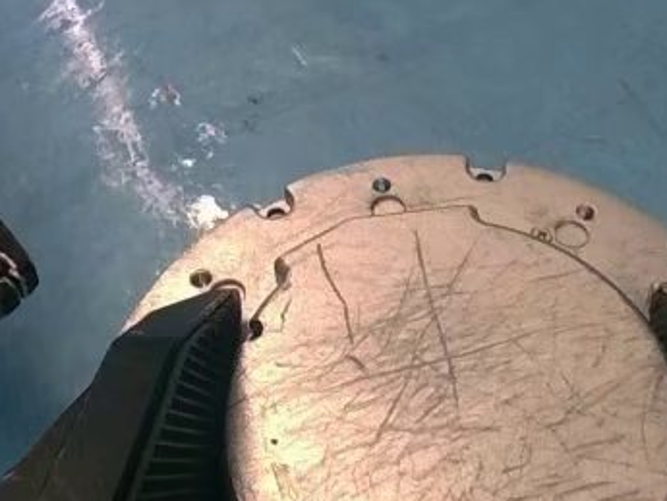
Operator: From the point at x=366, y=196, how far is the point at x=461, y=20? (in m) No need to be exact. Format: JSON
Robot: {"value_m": 0.12}
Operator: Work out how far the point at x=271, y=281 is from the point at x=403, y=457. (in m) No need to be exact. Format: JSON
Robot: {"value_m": 0.03}
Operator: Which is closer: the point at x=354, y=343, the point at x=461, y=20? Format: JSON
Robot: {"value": "point at x=354, y=343"}
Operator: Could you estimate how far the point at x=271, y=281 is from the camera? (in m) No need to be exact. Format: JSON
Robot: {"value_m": 0.11}
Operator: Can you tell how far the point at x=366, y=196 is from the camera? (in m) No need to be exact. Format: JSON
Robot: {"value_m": 0.12}
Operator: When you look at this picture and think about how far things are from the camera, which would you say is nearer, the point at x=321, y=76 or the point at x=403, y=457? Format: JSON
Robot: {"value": "point at x=403, y=457"}
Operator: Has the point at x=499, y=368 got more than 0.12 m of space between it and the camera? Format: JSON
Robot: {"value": false}
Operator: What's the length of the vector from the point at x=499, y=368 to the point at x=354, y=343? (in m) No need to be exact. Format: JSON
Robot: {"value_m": 0.02}
